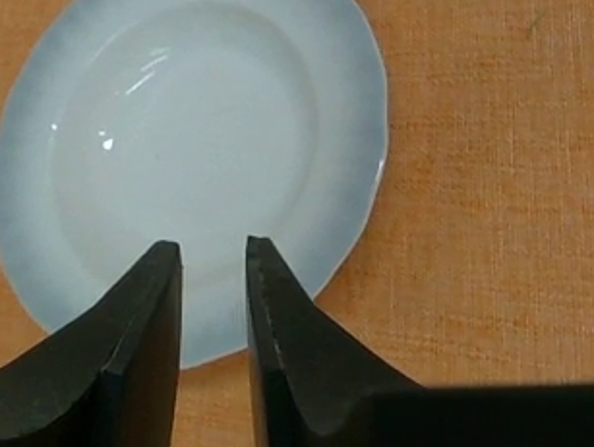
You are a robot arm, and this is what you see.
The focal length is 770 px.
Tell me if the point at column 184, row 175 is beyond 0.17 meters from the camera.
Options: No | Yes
Yes

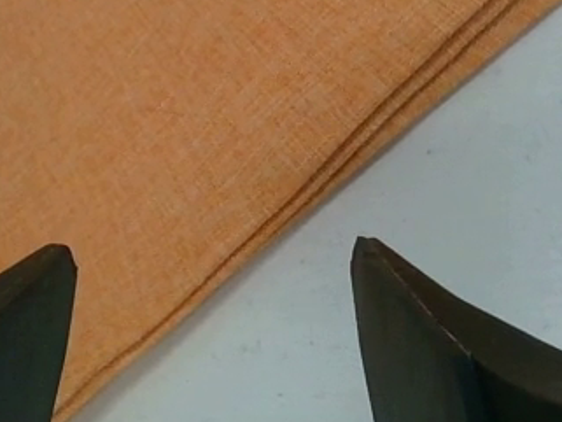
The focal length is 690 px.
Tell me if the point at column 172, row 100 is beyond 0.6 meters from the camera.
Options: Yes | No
No

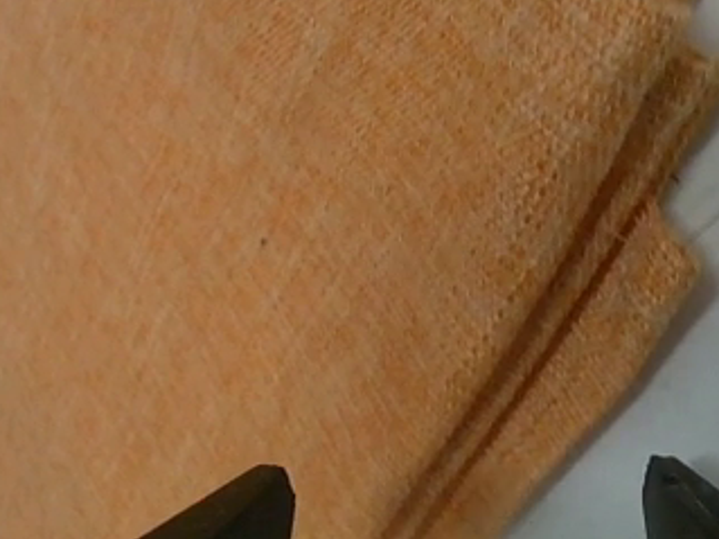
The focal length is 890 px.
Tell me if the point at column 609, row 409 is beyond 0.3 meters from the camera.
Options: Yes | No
No

